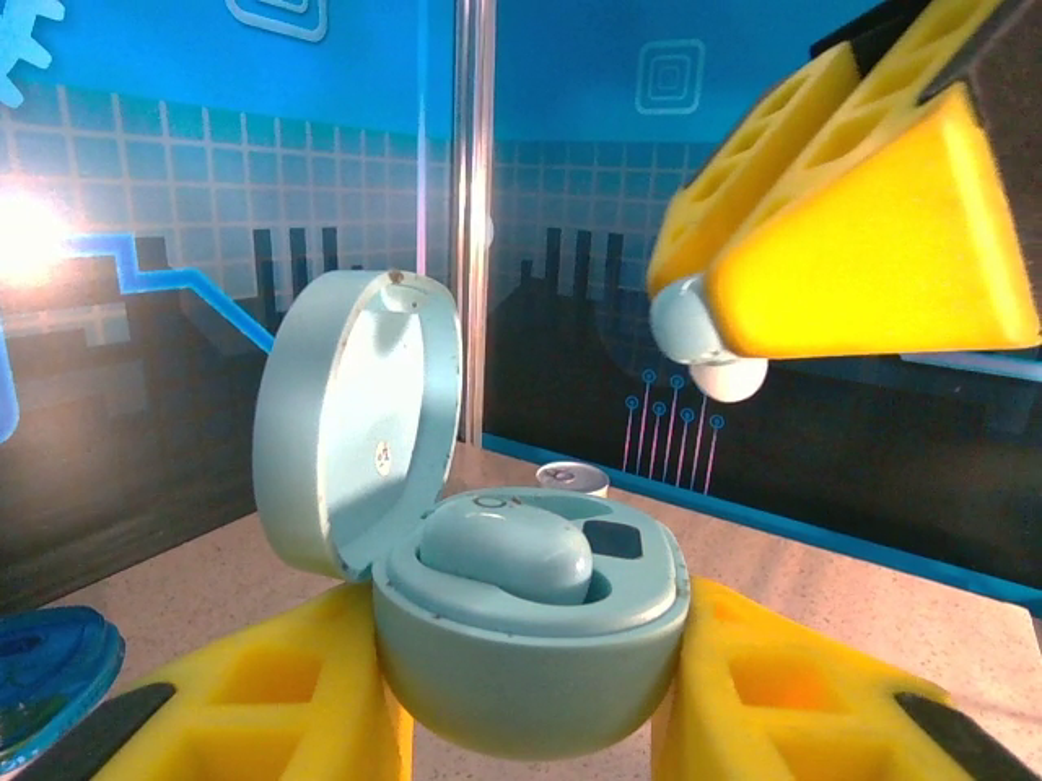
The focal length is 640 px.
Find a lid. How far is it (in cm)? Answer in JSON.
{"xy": [355, 423], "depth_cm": 8.3}
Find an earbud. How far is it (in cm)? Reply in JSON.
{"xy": [523, 549], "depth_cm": 7.0}
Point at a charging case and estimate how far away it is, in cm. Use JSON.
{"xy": [505, 674], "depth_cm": 6.2}
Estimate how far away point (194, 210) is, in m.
0.566
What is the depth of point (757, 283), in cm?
8.9
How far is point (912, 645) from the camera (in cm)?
52.2
